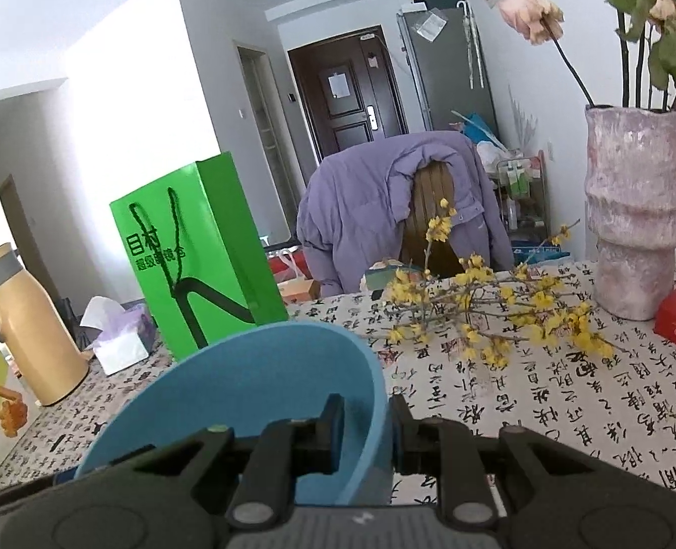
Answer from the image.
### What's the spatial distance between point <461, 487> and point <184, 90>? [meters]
3.15

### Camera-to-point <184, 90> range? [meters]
2.53

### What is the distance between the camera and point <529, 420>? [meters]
0.29

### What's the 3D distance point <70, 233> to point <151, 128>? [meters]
1.68

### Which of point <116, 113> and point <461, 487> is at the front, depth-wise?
point <461, 487>

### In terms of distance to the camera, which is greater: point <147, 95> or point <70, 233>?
point <70, 233>

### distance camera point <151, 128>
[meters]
2.71

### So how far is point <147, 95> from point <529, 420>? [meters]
3.34

